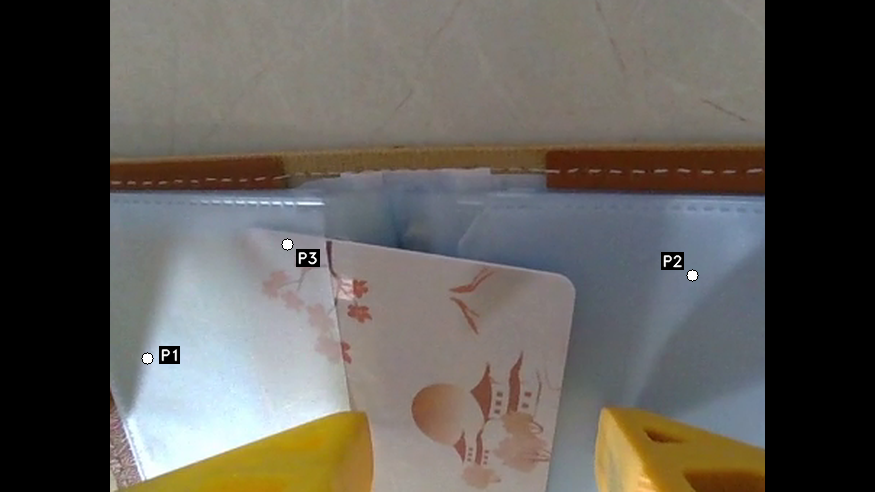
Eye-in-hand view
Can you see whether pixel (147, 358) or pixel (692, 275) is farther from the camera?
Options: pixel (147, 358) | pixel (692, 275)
pixel (147, 358)
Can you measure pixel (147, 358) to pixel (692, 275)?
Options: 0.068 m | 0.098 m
0.098 m
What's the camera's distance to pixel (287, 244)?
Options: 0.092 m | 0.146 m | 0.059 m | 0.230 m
0.092 m
